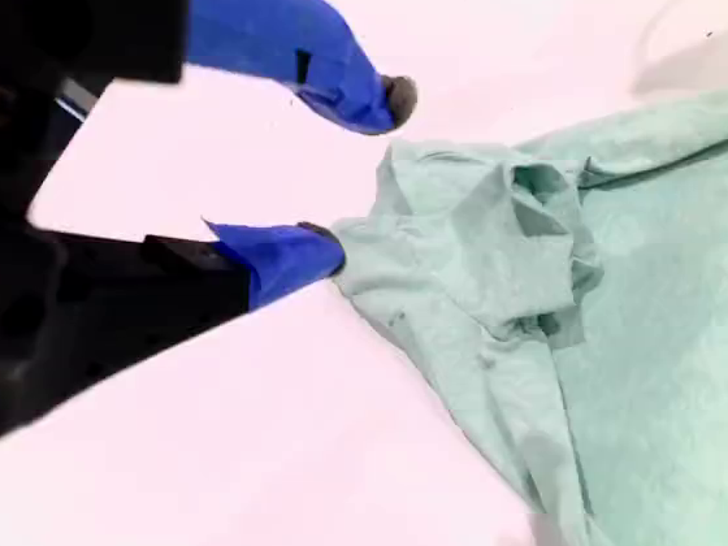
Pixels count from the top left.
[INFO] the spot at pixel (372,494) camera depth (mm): 202
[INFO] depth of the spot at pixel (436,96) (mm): 249
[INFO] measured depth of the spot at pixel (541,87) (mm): 209
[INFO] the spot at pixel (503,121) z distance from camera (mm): 217
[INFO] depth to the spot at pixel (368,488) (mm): 204
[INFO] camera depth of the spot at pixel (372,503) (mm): 201
